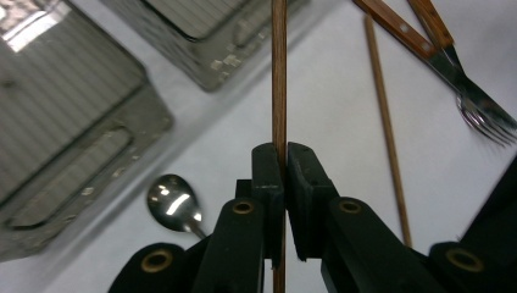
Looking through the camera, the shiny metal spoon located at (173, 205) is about 21.1 centimeters away.
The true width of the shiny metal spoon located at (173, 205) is 3.5 centimeters.
